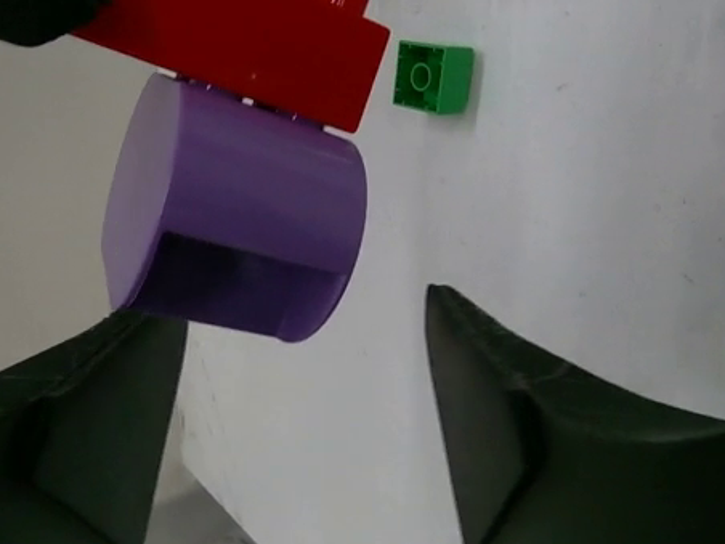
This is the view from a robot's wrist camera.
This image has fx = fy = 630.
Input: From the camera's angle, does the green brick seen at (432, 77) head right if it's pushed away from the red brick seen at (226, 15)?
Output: yes
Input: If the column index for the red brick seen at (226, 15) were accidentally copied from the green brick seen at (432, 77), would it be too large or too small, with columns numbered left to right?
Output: too large
